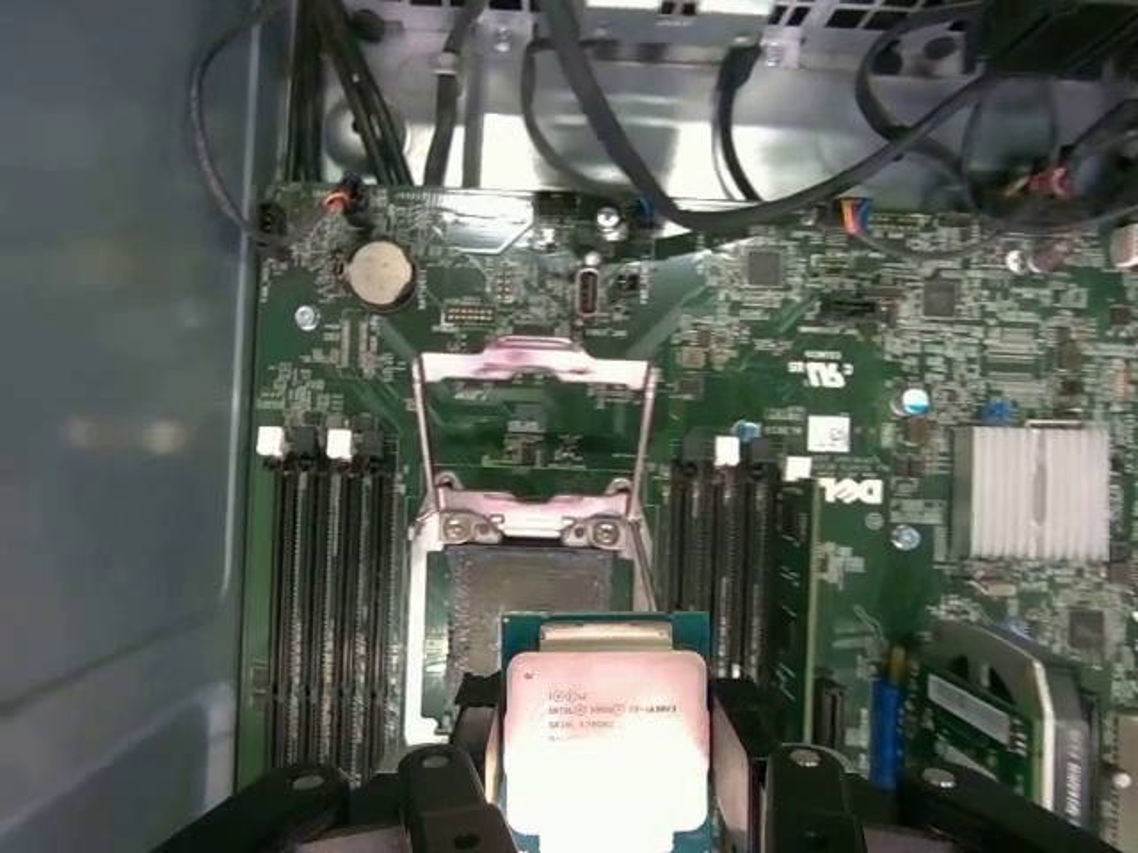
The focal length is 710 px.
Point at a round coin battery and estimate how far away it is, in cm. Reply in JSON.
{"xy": [377, 271], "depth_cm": 22.3}
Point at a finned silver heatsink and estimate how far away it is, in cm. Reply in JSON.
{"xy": [1041, 493], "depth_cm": 22.2}
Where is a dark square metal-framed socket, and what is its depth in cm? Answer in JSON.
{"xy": [507, 580], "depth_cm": 22.3}
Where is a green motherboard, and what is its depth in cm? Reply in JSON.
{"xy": [836, 409], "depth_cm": 23.1}
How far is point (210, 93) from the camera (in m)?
0.196
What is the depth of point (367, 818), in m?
0.099
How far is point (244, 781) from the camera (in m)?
0.223
